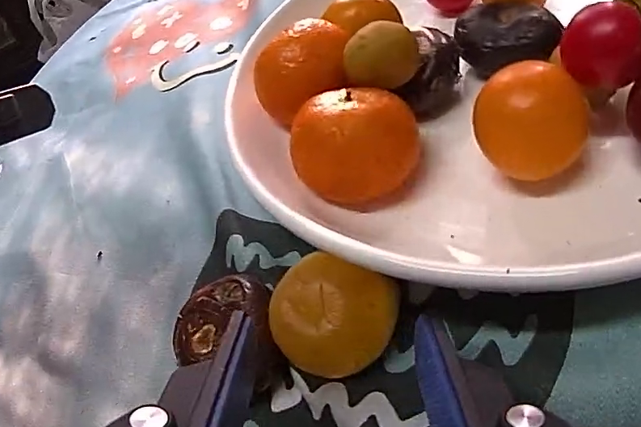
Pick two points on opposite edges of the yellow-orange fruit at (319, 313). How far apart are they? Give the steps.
Real span ≈ 3.7 cm
Opposite edges: (273, 295), (389, 342)
Apparent span = √((389 - 273)² + (342 - 295)²) = 125 px
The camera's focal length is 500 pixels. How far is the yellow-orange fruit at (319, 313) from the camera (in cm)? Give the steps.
Depth = focal length × real span / apparent span = 500 × 3.7 / 125 = 14.8 cm
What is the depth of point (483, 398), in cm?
8.5
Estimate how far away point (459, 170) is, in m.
0.173
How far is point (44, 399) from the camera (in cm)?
18.3
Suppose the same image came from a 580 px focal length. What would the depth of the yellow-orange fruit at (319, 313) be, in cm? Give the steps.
Depth = focal length × real span / apparent span = 580 × 3.7 / 125 = 17.2 cm
